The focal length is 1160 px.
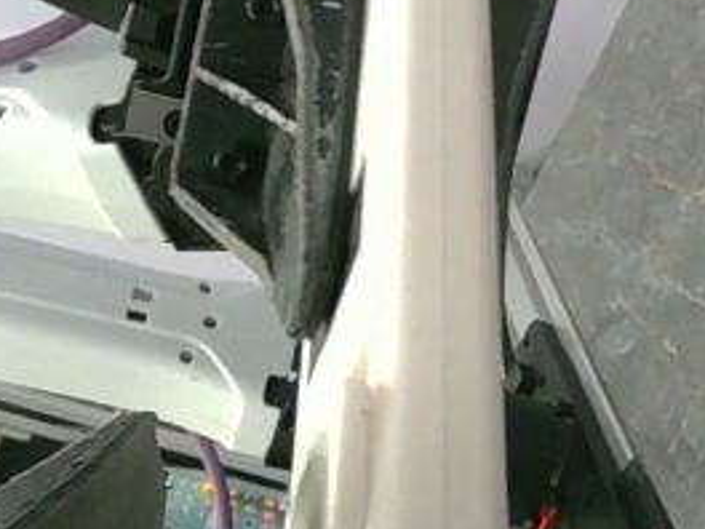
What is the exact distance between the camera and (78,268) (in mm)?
488

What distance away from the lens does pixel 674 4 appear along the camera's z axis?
2.021 ft

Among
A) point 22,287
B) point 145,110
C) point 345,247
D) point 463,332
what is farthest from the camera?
point 22,287

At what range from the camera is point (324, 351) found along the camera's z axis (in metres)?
0.159

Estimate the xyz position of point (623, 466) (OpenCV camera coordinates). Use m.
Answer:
(0.121, 0.090, 0.502)

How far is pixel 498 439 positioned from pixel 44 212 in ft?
0.970

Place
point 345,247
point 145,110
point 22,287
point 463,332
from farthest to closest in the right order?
point 22,287 > point 145,110 > point 345,247 > point 463,332

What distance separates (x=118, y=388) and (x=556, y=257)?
0.274 metres

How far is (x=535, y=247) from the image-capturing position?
0.686 meters

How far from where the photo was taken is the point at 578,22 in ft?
2.472

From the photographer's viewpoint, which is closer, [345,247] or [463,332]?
[463,332]

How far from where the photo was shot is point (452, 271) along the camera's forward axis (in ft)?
0.430

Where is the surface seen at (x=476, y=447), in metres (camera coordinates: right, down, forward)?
(0.013, 0.019, 0.117)

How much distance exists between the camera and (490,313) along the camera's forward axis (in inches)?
5.08

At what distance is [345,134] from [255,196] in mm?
54

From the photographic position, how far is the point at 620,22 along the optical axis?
0.685m

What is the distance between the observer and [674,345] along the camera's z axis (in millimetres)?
497

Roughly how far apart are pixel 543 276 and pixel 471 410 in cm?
55.2

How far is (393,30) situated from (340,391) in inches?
2.39

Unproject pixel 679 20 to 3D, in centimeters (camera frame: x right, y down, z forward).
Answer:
(17.5, -13.0, 60.4)

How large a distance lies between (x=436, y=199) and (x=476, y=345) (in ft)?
0.072

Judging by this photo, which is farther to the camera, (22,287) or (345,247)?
(22,287)
